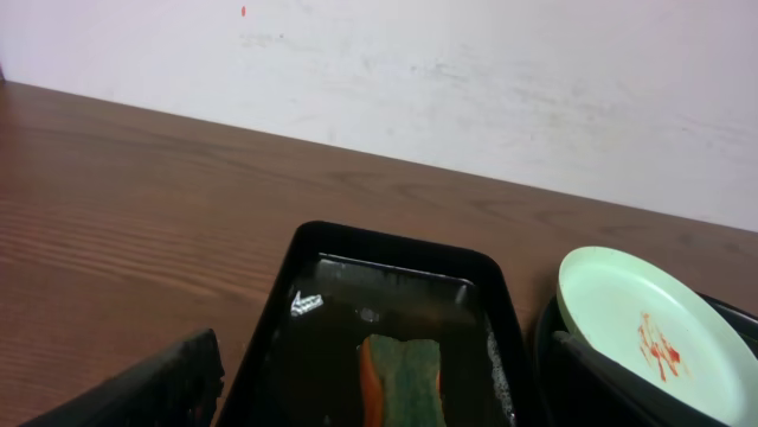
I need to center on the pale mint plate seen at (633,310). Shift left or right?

right

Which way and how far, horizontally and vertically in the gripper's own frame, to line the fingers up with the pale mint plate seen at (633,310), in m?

right by 0.245m; down by 0.175m

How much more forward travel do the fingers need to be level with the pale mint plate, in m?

0.223m

